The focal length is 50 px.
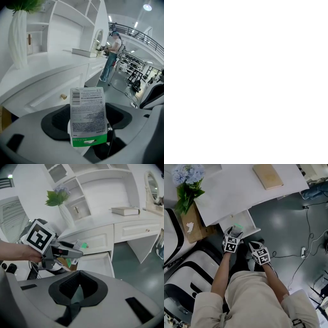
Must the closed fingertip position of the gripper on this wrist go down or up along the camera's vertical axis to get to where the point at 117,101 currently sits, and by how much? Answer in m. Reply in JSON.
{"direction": "down", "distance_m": 0.450}

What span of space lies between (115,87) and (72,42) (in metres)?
1.74

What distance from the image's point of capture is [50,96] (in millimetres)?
163

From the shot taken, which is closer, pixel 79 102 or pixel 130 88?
pixel 79 102

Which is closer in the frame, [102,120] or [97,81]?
[102,120]

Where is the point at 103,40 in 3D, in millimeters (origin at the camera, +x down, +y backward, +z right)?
(-1626, -1433, 804)

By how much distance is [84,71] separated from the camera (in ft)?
0.92

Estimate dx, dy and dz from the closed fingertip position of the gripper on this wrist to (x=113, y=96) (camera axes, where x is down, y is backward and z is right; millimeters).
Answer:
(333, -1012, 839)

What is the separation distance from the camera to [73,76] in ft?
0.74

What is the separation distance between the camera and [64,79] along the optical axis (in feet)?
0.62

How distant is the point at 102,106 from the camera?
3.64 inches

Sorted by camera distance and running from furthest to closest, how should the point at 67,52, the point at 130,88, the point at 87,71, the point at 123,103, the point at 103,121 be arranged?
the point at 130,88
the point at 123,103
the point at 67,52
the point at 87,71
the point at 103,121

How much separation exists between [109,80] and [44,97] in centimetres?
192.9

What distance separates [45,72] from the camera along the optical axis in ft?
0.37

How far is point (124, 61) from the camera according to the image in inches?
117.61

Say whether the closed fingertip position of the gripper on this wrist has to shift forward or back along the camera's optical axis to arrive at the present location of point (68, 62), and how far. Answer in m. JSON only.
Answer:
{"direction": "forward", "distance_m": 0.084}

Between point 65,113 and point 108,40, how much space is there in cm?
549.0

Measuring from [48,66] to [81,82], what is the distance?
22.7cm

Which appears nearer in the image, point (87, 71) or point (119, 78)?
point (87, 71)

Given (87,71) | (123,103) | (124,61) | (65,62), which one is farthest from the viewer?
(124,61)

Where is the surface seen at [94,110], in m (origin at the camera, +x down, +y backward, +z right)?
(0.060, -0.090, 0.026)

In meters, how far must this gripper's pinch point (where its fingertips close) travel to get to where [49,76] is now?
0.13

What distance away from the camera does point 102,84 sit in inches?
55.99

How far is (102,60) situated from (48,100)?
0.60m

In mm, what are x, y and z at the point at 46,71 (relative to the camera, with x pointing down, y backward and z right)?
(-28, -115, -97)

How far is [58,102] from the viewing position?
220 millimetres

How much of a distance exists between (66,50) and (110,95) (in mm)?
1339
